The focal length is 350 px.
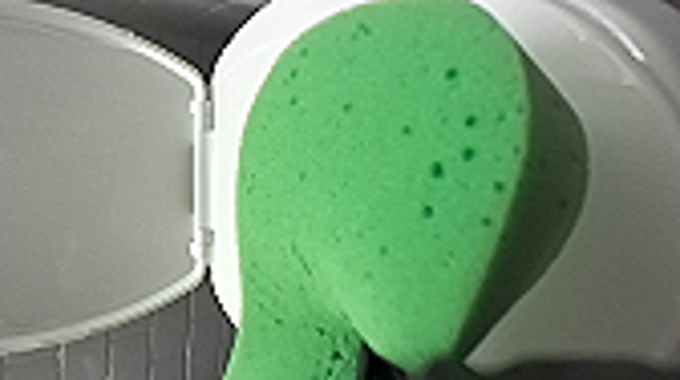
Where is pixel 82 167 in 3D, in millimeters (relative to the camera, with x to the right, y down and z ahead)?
(-302, -31, 430)

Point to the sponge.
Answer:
(406, 183)

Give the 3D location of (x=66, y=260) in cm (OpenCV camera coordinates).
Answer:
(-31.2, 8.0, 41.5)

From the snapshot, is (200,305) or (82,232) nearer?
(82,232)

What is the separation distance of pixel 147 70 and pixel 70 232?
219 millimetres

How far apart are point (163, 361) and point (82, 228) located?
1.760ft

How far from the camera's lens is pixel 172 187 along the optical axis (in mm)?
469

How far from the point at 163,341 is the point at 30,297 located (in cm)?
48.1

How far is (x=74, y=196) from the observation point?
0.424 meters

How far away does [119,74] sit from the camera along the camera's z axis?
0.437m

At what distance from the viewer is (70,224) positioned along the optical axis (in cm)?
42.0

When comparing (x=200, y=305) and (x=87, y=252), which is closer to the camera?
(x=87, y=252)

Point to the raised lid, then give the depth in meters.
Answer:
(91,171), 0.434 meters

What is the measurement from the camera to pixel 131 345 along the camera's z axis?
0.767 metres

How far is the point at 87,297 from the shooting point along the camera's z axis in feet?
1.396

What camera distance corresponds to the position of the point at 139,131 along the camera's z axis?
1.492ft

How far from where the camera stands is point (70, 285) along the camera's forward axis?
1.367ft

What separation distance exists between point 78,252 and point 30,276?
0.050 m
